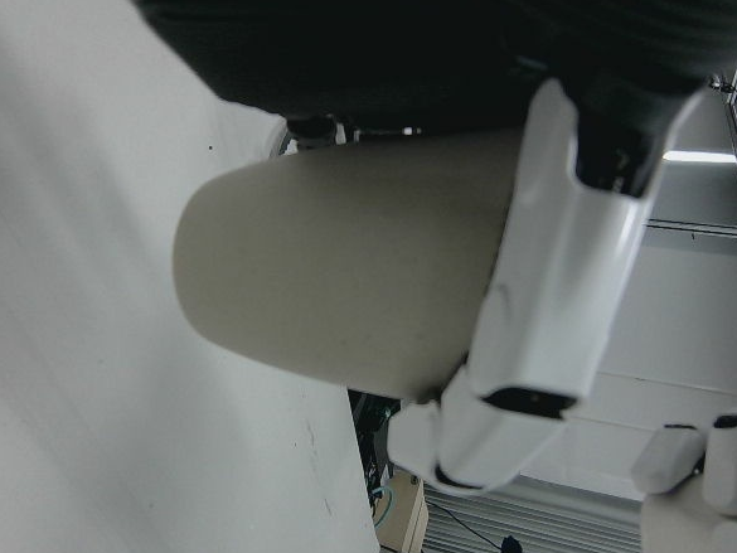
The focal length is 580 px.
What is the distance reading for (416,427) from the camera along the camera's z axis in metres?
0.113

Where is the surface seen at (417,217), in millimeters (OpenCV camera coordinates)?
(9, -11, 109)

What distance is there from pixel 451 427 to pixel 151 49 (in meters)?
0.344

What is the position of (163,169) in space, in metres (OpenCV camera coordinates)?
(-0.136, -0.071, 0.388)

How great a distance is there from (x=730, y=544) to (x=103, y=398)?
33.7cm

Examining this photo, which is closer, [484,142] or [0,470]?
[484,142]

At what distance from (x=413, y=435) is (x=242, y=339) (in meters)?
0.049

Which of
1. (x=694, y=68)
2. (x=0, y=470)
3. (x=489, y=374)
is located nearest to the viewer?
(x=694, y=68)

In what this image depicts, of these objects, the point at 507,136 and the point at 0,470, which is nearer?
the point at 507,136

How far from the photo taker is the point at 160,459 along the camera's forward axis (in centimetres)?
43.5

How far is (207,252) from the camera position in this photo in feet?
0.455

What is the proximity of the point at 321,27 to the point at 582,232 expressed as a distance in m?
0.043

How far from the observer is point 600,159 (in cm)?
7.1

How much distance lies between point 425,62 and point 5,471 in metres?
0.328

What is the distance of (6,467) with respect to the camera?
307 millimetres

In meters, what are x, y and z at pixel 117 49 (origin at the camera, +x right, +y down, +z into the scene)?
(-0.143, -0.130, 0.335)

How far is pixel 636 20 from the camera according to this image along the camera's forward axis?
0.188 feet

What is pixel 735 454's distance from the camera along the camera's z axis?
206 millimetres

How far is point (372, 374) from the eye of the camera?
11.8cm

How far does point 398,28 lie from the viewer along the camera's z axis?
0.242 feet

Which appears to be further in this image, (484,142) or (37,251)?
(37,251)

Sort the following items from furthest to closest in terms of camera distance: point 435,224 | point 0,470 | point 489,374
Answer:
point 0,470
point 435,224
point 489,374

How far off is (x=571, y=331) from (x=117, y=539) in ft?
1.354
